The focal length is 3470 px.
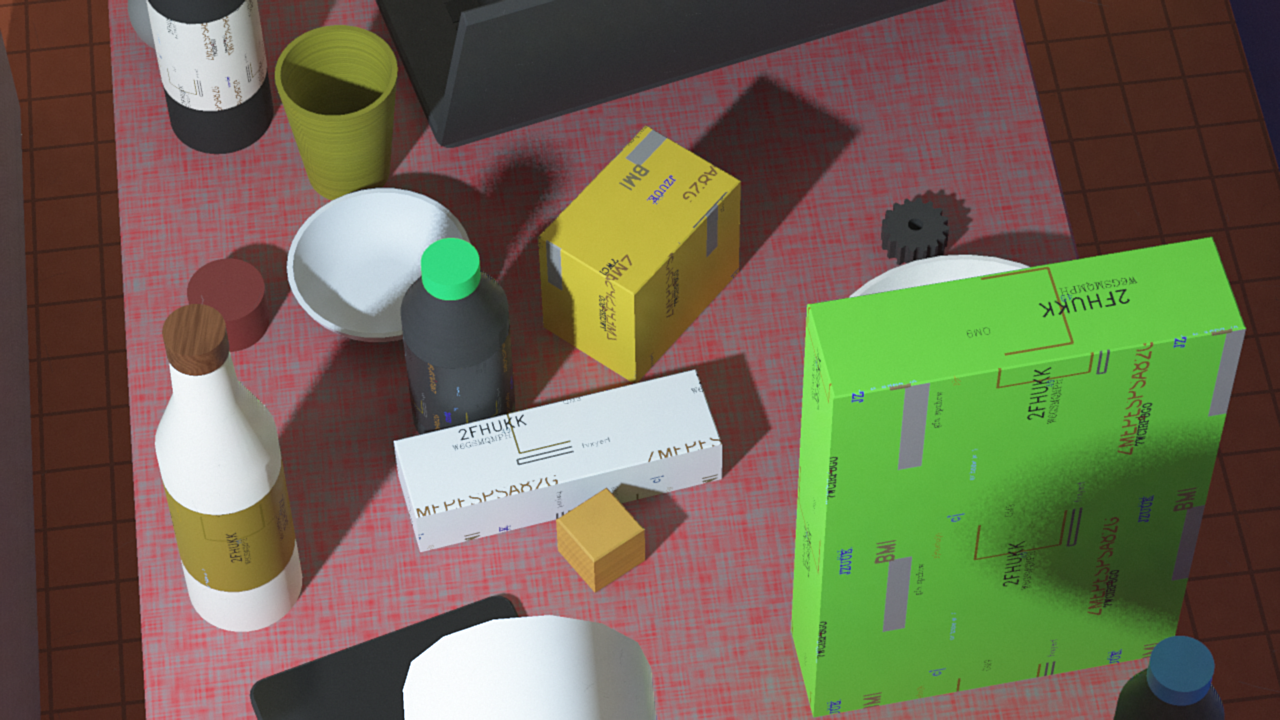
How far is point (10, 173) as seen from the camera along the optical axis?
9.040ft

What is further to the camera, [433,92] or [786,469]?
[433,92]

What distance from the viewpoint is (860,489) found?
5.247ft

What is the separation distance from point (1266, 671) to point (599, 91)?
2.800ft

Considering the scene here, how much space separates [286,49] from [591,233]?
21.1 centimetres

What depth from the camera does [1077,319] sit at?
1554 millimetres

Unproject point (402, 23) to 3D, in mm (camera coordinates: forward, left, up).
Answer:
(2024, 139, 197)

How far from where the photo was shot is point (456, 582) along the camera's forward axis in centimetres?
182.1

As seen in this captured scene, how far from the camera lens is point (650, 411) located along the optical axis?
1.839 m

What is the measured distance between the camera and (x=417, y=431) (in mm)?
1875

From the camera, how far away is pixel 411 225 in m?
1.937

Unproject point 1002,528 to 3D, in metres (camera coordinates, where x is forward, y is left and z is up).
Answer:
(1.654, -0.173, -0.080)

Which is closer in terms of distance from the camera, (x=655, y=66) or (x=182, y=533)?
(x=182, y=533)

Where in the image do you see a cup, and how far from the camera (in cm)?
(340, 106), 196.7 cm

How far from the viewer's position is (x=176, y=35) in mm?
1902

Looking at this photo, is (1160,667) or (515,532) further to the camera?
(515,532)

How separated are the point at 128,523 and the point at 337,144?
81.2 cm

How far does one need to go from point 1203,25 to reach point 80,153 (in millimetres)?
944

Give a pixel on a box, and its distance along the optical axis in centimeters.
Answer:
(640, 254), 183.6 centimeters
